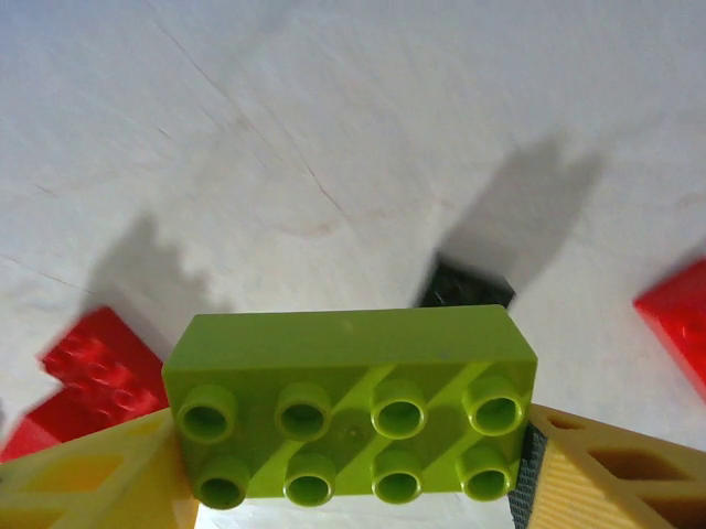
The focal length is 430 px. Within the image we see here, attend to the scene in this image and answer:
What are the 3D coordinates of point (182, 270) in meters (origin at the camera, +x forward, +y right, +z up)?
(0.194, -0.074, -0.002)

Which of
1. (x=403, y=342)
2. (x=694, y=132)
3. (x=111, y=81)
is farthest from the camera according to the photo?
(x=111, y=81)

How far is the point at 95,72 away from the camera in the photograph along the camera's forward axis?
0.178 m

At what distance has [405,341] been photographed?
7.9 centimetres

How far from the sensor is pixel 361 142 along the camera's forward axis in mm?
172

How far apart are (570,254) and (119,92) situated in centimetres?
19.6

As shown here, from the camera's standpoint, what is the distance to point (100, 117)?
182 millimetres

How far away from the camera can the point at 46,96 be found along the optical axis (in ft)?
0.599

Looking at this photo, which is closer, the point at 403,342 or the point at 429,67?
the point at 403,342

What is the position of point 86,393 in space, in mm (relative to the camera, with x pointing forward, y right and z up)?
(189, -115, -56)

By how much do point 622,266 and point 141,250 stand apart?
203 mm

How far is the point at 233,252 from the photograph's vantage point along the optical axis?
7.44 inches

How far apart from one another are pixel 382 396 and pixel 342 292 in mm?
115

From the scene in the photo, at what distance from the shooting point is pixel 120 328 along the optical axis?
0.199 metres

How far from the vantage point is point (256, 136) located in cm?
17.6

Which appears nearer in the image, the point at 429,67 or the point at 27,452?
the point at 429,67

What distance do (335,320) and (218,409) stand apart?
2.7cm
